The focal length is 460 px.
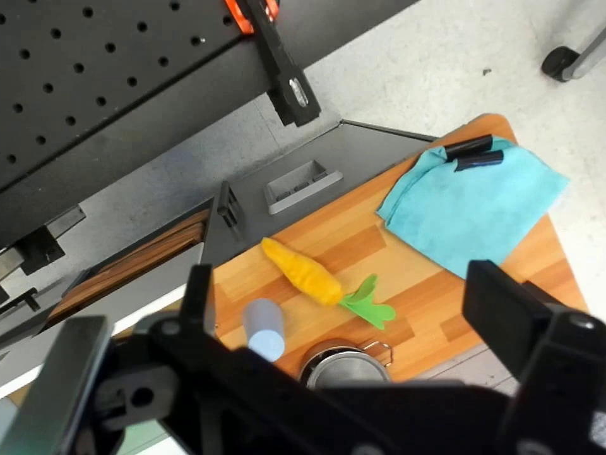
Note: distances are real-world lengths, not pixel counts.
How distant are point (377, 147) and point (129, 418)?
1.965ft

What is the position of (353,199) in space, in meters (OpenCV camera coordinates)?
(0.055, -0.031, 0.519)

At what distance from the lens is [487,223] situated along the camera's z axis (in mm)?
533

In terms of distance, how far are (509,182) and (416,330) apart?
0.652 ft

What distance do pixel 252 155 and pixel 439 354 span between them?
25.41 inches

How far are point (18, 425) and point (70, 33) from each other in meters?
0.296

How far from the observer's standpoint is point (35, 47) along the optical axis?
29.9cm

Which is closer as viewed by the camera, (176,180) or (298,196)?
(298,196)

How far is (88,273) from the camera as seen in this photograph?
3.236 feet

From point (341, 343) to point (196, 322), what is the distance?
1.513 ft

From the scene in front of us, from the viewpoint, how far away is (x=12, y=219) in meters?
0.332

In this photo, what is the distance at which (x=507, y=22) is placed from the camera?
1036 mm

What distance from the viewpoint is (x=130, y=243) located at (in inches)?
42.51

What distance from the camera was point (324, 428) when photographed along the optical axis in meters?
0.075

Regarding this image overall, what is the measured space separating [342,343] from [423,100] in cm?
69.3

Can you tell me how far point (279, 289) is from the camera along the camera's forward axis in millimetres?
535

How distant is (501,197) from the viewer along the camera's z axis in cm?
51.7

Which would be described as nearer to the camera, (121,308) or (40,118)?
(40,118)

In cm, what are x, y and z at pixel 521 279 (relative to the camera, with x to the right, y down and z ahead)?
(25.5, 6.1, 57.0)

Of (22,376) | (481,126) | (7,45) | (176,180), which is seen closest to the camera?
(7,45)

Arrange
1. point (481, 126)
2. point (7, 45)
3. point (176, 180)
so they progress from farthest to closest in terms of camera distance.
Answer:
point (176, 180), point (481, 126), point (7, 45)

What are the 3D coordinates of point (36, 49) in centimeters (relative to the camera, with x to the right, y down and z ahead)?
(-18.0, -12.0, 29.9)

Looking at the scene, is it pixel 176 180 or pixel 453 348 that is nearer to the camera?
pixel 453 348
